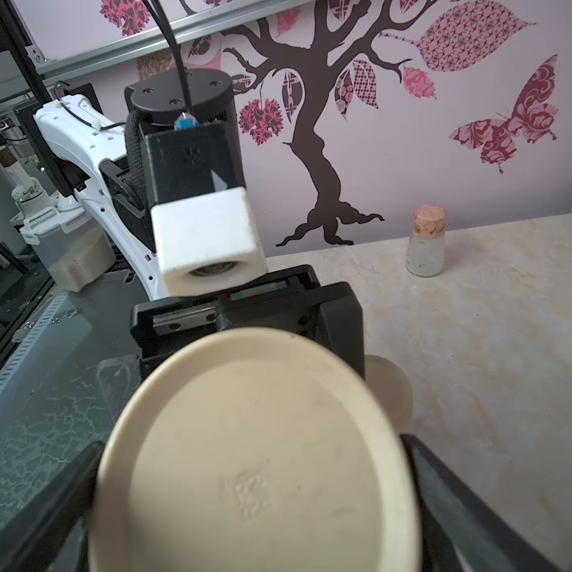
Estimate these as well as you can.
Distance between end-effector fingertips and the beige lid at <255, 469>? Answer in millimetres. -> about 20 millimetres
